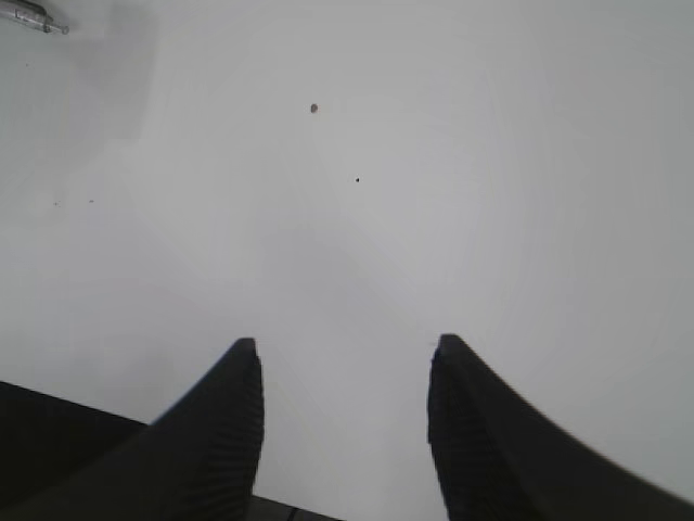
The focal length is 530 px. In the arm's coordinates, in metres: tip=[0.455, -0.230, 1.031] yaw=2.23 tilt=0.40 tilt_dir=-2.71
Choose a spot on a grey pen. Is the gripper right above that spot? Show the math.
Grey pen: pixel (35, 18)
Where the gripper would land: (303, 263)
Gap right in the image ≈ -0.170 m
Gap up in the image ≈ 0.159 m
Image right, in the arm's axes = (cos(yaw), sin(yaw)) = (cos(2.23), sin(2.23)) = (-0.612, 0.790)
Image up, in the arm's axes = (-sin(yaw), cos(yaw)) = (-0.790, -0.612)
Move = gap right × image right + gap up × image up = -0.170 × (-0.612, 0.790) + 0.159 × (-0.790, -0.612) = (-0.022, -0.232) m
Target = tip + move = (0.455, -0.230) + (-0.022, -0.232) = (0.433, -0.462) m
Distance to move = √((-0.022)² + (-0.232)²) = 0.233 m
Lined up (within 0.02 m)? 0.233 ≥ 0.02, so no
